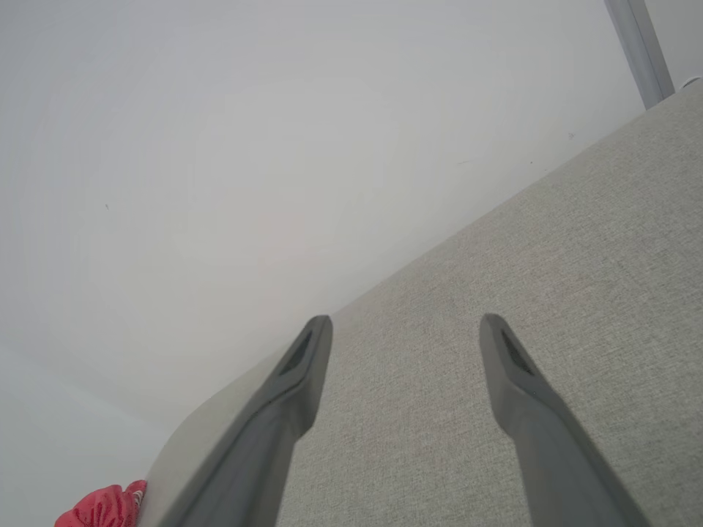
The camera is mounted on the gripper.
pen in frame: No
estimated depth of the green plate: Can't see any green plate
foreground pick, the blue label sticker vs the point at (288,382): Not visible
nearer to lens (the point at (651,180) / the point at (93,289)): The point at (651,180)
